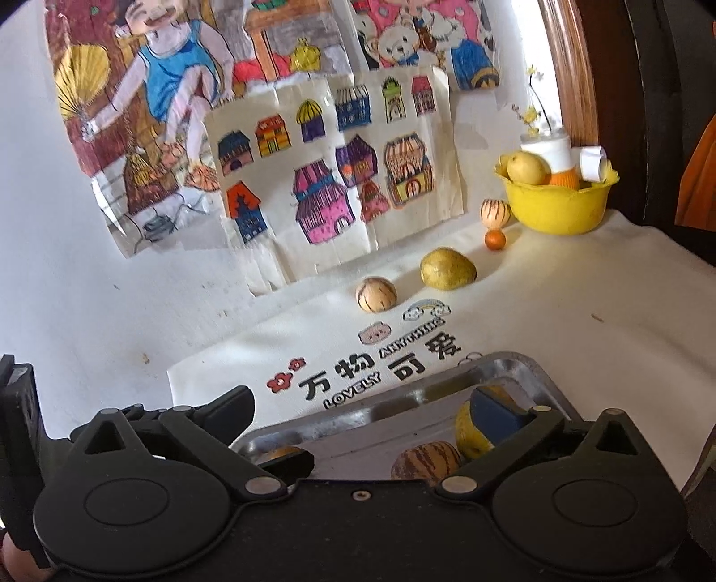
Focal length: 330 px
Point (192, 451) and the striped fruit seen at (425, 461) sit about 7.1 in from each other.
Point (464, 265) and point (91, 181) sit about 19.2 in from each other.
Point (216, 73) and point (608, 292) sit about 21.8 in from each other.
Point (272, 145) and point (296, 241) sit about 5.4 in from each other.
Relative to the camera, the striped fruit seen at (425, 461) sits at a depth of 8.1 in.
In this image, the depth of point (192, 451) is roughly 2.4 in.
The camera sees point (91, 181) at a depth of 11.5 in.
